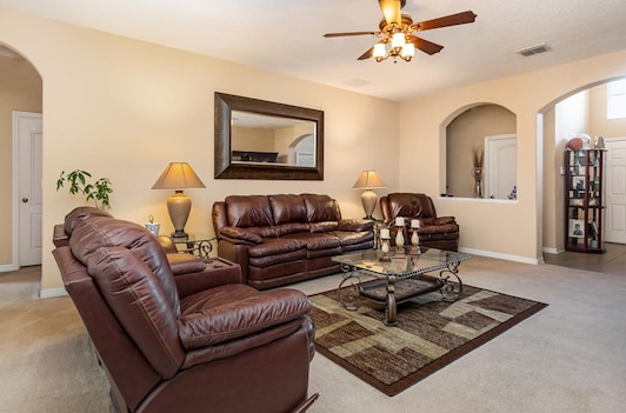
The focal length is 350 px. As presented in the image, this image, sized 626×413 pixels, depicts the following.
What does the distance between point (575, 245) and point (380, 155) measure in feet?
12.1

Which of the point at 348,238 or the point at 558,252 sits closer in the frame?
the point at 348,238

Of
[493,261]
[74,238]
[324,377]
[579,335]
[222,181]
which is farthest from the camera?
[493,261]

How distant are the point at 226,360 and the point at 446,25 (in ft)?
9.14

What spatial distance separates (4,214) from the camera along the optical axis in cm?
422

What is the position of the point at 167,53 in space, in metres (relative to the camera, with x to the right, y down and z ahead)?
(-1.73, -1.81, 3.92)

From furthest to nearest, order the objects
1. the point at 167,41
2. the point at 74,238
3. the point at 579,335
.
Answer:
the point at 167,41, the point at 579,335, the point at 74,238

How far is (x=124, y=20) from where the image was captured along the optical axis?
127 inches

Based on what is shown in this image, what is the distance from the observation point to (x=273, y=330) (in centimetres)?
147

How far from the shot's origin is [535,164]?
524 cm

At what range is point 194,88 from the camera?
164 inches

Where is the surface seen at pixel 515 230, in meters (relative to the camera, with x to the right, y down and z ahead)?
(3.04, 0.34, 5.50)

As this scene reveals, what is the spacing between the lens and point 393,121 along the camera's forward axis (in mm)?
6814

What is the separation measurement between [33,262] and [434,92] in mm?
6779

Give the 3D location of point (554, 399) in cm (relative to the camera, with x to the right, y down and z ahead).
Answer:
(128, 102, 199)

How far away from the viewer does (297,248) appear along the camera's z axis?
398 cm

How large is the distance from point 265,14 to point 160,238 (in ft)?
7.70

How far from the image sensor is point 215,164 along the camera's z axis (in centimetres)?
442

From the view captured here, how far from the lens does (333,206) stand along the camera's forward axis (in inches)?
207

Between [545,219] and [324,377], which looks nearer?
[324,377]

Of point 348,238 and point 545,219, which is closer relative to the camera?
point 348,238

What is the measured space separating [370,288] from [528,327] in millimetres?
1260

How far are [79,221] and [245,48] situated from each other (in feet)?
9.74
